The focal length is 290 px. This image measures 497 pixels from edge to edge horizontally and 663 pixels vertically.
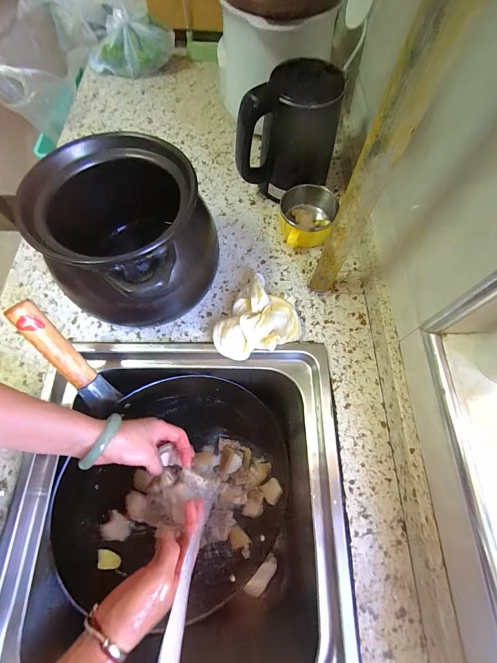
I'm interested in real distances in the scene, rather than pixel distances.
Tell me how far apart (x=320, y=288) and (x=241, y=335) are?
14.7 centimetres

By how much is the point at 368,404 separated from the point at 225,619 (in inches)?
14.86

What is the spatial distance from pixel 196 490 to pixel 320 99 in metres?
0.57

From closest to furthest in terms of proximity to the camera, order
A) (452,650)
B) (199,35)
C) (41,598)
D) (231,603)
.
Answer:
1. (452,650)
2. (41,598)
3. (231,603)
4. (199,35)

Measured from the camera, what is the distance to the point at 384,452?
0.38m

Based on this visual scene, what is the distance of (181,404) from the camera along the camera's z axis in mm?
497

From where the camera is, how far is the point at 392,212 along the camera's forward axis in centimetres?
41.1

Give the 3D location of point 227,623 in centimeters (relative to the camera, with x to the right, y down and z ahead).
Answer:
(-3.0, 41.9, 41.9)

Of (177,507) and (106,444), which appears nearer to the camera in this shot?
(106,444)

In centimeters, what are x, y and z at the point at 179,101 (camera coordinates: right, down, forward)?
(-15.9, -52.7, 67.0)

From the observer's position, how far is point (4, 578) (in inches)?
13.05

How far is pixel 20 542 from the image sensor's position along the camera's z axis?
13.65 inches

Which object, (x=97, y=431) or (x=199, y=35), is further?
(x=199, y=35)

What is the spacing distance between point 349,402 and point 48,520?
417 millimetres

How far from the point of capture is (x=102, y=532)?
419 mm

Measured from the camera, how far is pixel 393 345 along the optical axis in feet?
1.29

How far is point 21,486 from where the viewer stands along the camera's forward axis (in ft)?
1.18

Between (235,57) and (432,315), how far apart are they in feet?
1.96

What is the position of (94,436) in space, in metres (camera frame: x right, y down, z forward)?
(-0.173, 0.118, 0.328)

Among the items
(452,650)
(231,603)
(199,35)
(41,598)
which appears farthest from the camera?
(199,35)

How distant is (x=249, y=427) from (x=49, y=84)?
766 mm

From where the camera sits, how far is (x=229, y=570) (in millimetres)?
476

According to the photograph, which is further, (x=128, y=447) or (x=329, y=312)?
(x=329, y=312)
